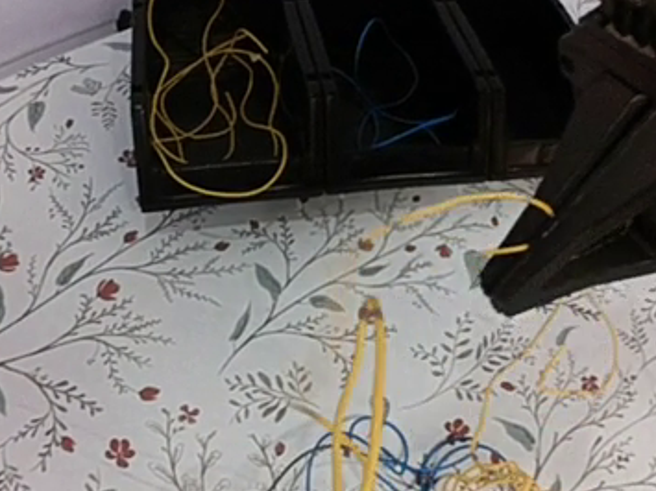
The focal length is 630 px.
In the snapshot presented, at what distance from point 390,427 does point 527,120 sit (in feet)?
0.94

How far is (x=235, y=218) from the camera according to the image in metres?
0.42

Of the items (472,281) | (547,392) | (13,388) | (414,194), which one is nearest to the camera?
(13,388)

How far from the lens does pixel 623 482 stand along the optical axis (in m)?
0.36

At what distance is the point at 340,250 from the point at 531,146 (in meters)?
0.16

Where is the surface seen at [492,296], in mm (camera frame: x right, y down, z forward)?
(51, 16, 193)

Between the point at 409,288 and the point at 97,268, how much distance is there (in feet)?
0.67

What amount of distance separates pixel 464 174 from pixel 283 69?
153mm

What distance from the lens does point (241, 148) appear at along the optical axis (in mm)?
453

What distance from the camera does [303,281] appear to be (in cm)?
40.7

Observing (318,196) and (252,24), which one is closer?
(318,196)

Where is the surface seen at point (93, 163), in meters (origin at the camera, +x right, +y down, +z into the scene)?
(-0.169, -0.059, 0.431)

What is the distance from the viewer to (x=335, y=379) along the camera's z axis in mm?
373

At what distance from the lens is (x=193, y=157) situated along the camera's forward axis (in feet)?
1.45

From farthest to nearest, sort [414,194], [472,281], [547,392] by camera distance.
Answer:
[414,194] > [472,281] > [547,392]

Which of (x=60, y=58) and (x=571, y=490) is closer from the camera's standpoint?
(x=571, y=490)

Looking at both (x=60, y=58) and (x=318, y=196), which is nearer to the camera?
(x=318, y=196)

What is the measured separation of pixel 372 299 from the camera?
1.322ft

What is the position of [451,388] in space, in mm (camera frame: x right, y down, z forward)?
(77, 89, 380)

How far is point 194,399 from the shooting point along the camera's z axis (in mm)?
353

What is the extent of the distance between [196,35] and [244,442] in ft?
1.04

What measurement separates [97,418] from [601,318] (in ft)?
1.13

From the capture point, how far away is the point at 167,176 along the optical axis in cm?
38.3
